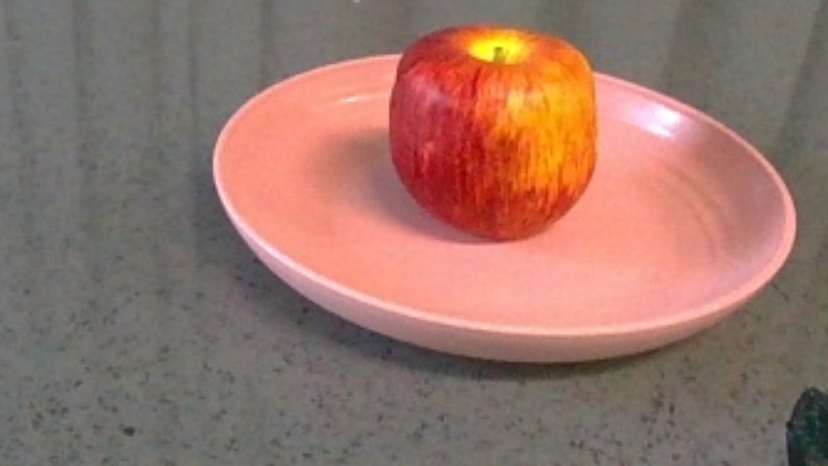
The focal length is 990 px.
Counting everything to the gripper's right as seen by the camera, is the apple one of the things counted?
Yes
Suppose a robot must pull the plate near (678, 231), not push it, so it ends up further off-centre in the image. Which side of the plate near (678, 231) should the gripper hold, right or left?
Right
